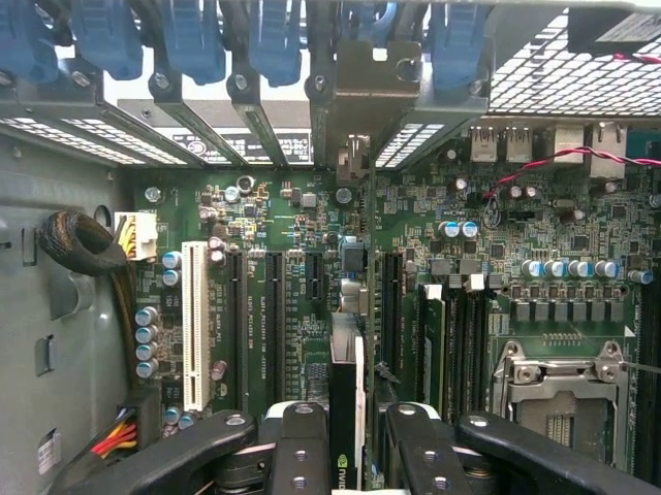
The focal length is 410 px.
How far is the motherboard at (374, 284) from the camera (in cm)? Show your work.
Real size: about 27.3 cm
Opposite edges: (138, 267), (640, 305)
Size in pixels = sqrt((640 - 138)^2 + (305 - 267)^2) = 503 px
Depth = focal length * real size / size in pixels = 410 * 27.3 / 503 = 22.3 cm
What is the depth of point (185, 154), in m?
0.18
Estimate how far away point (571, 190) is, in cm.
21.7
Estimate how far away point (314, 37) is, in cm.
10.0
